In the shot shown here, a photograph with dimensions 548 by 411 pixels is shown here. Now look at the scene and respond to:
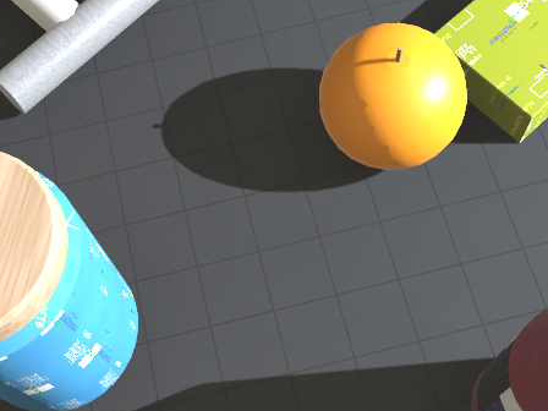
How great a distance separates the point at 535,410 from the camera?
29.6 cm

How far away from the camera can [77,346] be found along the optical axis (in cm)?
32.9

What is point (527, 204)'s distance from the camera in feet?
1.401

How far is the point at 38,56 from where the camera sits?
0.446 m

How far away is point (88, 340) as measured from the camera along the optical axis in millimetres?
336

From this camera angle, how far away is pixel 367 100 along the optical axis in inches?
15.13

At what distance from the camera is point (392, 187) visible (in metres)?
0.434

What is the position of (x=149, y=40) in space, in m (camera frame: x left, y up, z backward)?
(0.073, 0.097, -0.478)

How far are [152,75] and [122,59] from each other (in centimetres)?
2.1

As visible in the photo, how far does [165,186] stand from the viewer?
441 mm

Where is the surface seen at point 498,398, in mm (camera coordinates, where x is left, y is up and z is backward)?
(-91, -78, -333)
